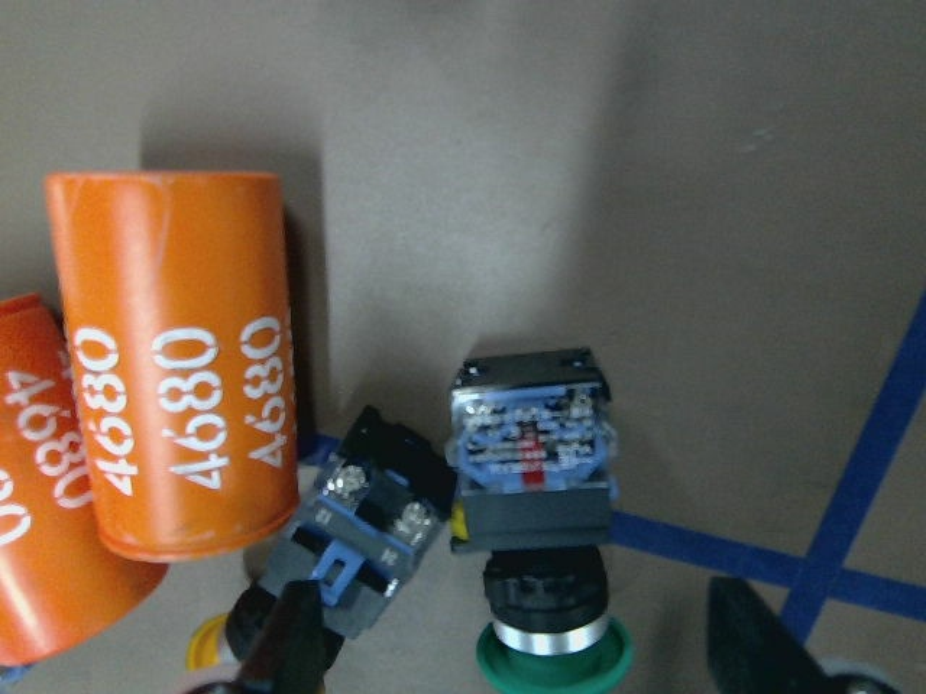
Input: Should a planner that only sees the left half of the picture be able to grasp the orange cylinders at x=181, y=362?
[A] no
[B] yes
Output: [B]
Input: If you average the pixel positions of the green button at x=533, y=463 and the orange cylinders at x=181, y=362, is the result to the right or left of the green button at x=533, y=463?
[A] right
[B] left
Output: [B]
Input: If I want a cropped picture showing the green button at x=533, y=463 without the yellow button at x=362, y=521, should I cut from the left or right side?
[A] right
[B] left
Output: [B]
